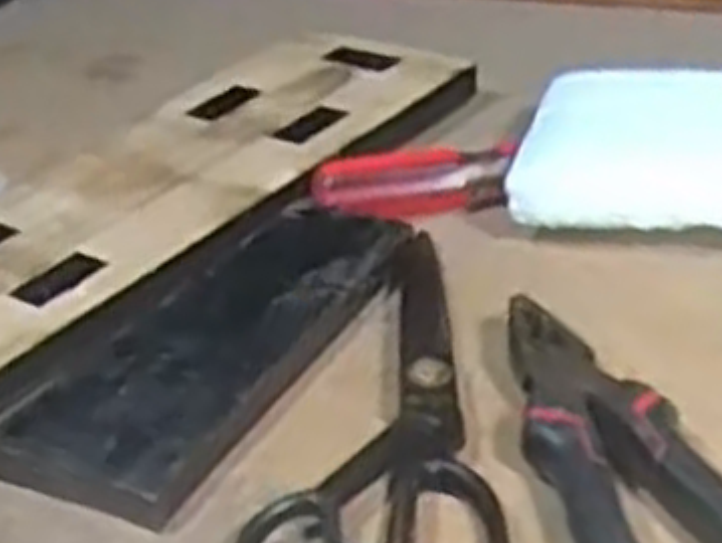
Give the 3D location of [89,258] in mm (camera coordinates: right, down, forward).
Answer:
(-112, -6, 597)

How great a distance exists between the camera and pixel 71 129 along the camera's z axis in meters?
0.776

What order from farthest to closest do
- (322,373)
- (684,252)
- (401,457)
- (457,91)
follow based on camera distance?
(457,91) → (684,252) → (322,373) → (401,457)

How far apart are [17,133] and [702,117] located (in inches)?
13.87

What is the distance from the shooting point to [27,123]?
792mm

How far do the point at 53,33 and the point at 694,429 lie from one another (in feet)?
1.845

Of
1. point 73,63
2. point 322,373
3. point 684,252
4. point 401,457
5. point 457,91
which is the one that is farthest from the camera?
point 73,63

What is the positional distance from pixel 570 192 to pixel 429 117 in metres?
0.133

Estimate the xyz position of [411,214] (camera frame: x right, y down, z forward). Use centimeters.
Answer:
(2.2, -2.5, 65.3)

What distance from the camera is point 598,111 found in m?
0.657

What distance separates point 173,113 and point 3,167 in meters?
0.096

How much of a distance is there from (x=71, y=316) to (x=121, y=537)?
121 millimetres

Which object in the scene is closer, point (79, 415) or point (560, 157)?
point (79, 415)

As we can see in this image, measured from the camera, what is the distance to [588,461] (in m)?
0.458

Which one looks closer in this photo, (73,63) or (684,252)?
(684,252)

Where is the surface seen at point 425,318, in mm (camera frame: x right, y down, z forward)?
(25, 18, 570)

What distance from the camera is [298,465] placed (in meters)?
0.518

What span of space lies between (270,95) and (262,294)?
7.12 inches

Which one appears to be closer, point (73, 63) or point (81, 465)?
point (81, 465)

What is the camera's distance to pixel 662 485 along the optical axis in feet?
1.495

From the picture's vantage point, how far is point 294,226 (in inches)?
24.74

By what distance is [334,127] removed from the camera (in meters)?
0.694

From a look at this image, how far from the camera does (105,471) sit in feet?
1.604
